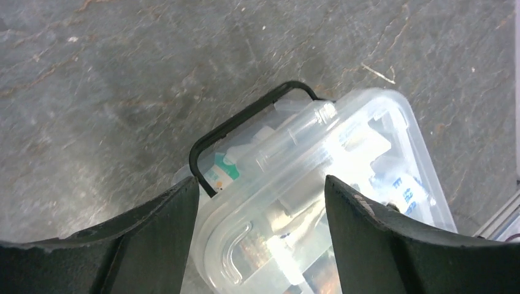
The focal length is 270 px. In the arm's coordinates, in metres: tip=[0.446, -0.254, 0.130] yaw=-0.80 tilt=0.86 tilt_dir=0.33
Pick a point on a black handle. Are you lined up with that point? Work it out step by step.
Black handle: at (217, 134)
Going straight down, the gripper lands at: (260, 180)
Gap right in the picture ≈ 0.010 m (measured parallel to the ground, though from here the point appears left of the landing spot)
Gap up in the picture ≈ 0.018 m
Picture right, in the arm's axes = (cos(yaw), sin(yaw)) = (cos(-0.80), sin(-0.80)) = (0.697, -0.717)
Picture up, in the arm's axes = (-sin(yaw), cos(yaw)) = (0.717, 0.697)
Move = gap right × picture right + gap up × picture up = 0.010 × (0.697, -0.717) + 0.018 × (0.717, 0.697) = (0.020, 0.005) m
Goal = tip + move = (0.446, -0.254) + (0.020, 0.005) = (0.466, -0.249) m
Distance to move = √(0.020² + 0.005²) = 0.021 m
Lined up (within 0.02 m)? 0.021 ≥ 0.02, so no
